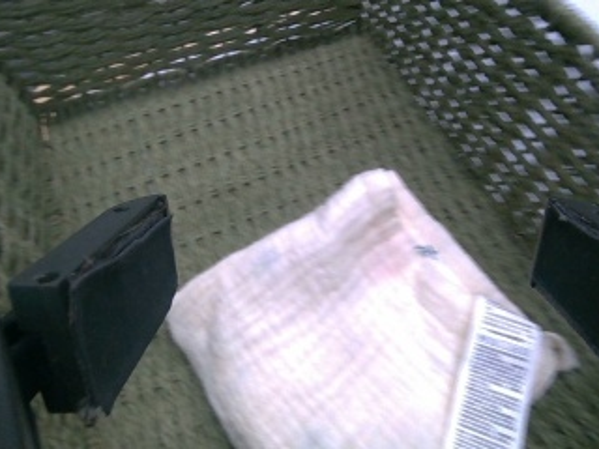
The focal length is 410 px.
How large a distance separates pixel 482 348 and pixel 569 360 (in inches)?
1.94

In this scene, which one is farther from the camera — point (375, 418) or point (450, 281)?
point (450, 281)

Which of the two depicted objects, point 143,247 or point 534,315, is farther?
point 534,315

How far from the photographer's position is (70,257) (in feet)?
0.23

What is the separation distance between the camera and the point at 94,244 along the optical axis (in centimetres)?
7.5

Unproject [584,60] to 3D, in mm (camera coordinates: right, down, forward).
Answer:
(115, -66, 154)

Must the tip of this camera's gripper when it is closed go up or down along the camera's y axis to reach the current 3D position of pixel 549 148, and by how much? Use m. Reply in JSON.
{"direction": "up", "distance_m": 0.043}

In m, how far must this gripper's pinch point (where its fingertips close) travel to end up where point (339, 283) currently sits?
0.09

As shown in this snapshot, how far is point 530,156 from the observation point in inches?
7.80

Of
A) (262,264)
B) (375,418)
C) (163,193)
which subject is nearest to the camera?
(375,418)

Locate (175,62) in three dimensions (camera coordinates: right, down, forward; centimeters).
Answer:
(-8.9, -11.6, 29.6)

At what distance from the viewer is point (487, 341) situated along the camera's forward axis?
0.18 m

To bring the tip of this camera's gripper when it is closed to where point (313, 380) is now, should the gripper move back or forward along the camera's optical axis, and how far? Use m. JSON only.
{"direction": "forward", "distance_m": 0.065}

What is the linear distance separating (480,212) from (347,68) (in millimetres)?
146

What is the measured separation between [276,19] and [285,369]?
24.5 centimetres

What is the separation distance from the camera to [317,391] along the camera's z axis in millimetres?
174

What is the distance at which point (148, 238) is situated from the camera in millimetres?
87

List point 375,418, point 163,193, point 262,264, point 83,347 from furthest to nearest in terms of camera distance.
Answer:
point 163,193, point 262,264, point 375,418, point 83,347

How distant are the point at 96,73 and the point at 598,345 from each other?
0.31m

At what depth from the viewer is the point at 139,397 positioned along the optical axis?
8.01 inches

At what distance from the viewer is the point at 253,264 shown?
194 millimetres

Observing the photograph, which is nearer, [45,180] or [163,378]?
[163,378]

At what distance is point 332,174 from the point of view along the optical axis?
259 mm

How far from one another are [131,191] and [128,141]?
0.132 feet

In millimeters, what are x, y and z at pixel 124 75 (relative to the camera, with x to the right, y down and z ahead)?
(-122, -105, 291)

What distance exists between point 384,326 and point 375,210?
57 mm

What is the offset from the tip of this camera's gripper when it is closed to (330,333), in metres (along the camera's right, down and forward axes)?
(-0.003, 0.045, 0.077)
